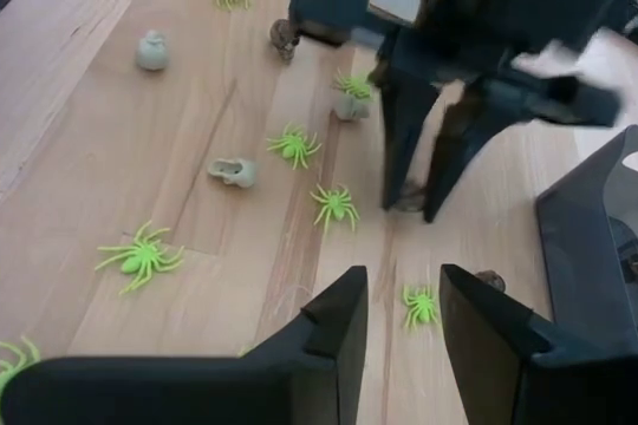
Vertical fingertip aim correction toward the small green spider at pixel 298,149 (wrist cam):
up
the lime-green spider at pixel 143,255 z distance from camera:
0.17 meters
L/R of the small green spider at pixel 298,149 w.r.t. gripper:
left
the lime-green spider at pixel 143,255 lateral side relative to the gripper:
left
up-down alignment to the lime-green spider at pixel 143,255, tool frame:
down 0.02 meters
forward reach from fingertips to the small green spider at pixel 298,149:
0.13 meters
